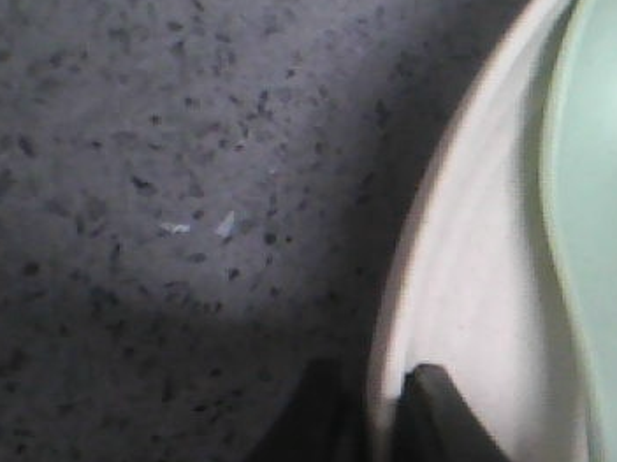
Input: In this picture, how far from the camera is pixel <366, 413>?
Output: 11.8 centimetres.
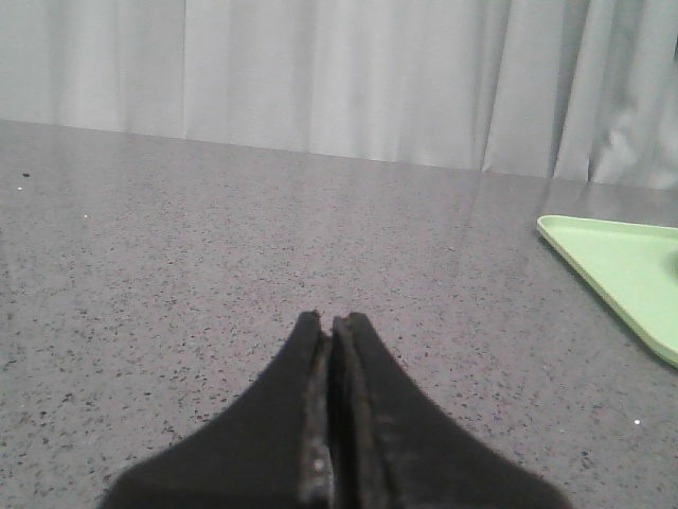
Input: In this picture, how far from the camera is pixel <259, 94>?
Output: 73.2 centimetres.
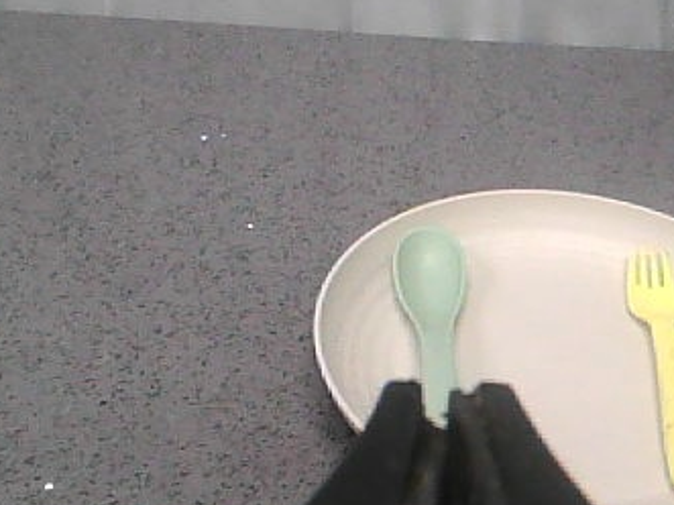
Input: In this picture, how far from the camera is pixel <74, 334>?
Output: 47.1 centimetres.
